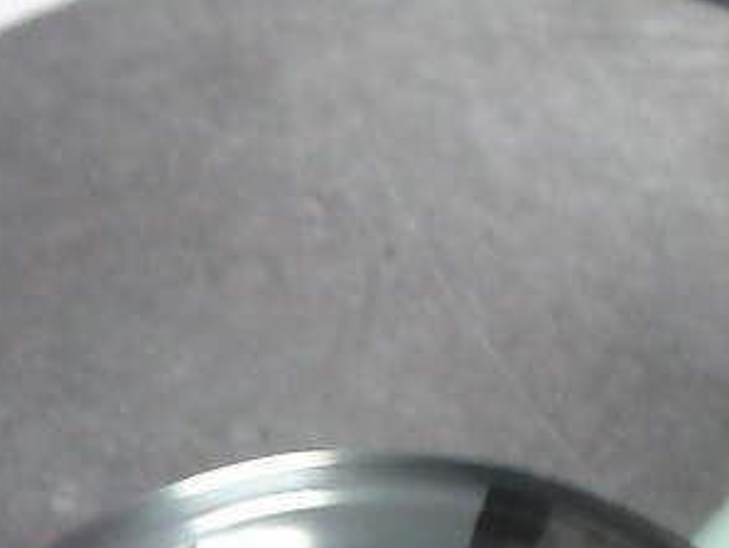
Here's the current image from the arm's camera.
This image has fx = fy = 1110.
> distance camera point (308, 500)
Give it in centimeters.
The depth of point (308, 500) is 21.2 centimeters.
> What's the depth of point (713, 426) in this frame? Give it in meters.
Point (713, 426) is at a depth of 0.424 meters.
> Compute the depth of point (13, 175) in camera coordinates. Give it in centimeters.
Point (13, 175) appears at a camera distance of 53.9 centimeters.
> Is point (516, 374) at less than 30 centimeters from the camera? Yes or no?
no
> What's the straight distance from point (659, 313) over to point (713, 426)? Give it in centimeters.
The direct distance between point (659, 313) and point (713, 426) works out to 6.9 centimeters.
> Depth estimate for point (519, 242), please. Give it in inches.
Point (519, 242) is at a depth of 20.3 inches.
